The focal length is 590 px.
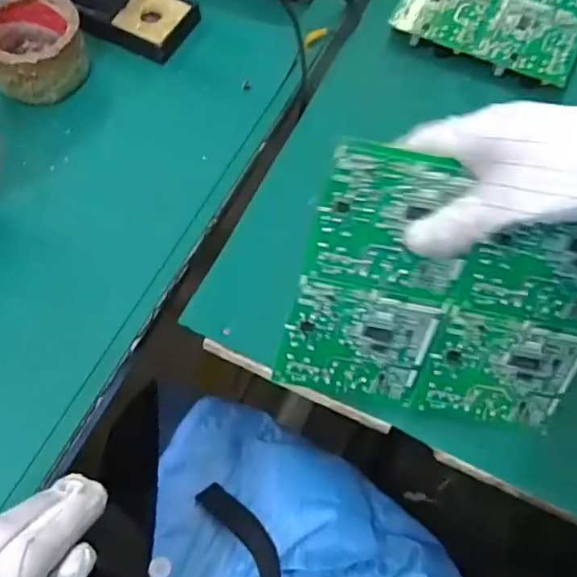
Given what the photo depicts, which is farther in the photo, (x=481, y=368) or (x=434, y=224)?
(x=481, y=368)

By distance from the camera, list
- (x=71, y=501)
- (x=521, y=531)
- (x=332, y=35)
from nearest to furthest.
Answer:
(x=71, y=501) < (x=332, y=35) < (x=521, y=531)

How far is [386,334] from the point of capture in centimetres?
39.3

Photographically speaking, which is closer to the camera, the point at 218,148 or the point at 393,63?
the point at 218,148

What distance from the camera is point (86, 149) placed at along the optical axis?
0.486 m

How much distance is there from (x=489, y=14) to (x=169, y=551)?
0.582m

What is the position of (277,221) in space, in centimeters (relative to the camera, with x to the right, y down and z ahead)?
(-1.0, -5.6, 48.9)

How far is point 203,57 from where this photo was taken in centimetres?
53.6

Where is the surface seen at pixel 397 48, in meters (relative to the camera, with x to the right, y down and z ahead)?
(0.103, -0.233, 0.584)

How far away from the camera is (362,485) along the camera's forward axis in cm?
57.4

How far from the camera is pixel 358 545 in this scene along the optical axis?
50.8 centimetres

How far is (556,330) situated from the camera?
39.6 cm

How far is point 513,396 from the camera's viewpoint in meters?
0.419

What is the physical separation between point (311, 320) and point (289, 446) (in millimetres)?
245

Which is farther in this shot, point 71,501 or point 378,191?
point 378,191

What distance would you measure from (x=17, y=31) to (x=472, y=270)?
434mm

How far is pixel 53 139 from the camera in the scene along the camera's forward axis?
1.576 ft

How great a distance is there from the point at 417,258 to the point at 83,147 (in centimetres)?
29.8

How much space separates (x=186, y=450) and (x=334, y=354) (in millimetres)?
252

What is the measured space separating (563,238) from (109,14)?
435 millimetres

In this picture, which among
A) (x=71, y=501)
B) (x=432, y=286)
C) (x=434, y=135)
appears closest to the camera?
(x=71, y=501)

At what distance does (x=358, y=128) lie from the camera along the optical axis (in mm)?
542

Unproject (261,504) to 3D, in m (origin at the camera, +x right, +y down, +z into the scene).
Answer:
(-0.025, 0.189, 0.518)
